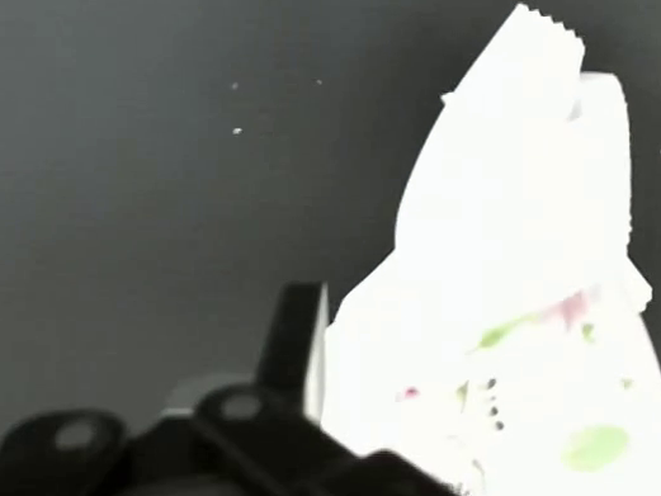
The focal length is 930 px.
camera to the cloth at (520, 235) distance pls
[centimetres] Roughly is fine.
The depth is 23 centimetres.
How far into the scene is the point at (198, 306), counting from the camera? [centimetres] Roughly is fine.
The camera is 30 centimetres from the point at (198, 306).
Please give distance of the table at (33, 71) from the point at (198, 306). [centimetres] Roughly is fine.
Looks like 9 centimetres.
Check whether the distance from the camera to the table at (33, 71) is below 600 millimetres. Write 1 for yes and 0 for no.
1
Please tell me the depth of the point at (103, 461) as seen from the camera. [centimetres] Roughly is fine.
Maybe 11 centimetres.
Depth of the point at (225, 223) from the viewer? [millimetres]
Maybe 284 millimetres.
